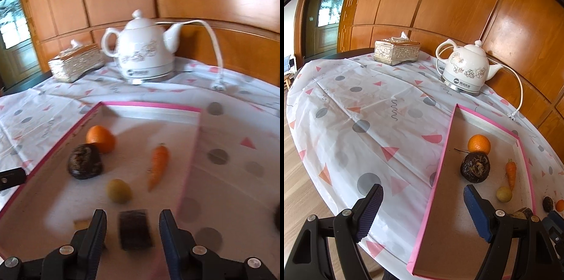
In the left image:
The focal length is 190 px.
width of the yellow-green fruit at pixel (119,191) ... 2.5 cm
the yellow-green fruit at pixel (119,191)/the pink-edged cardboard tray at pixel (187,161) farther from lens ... the pink-edged cardboard tray
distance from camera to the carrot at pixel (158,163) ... 21.6 cm
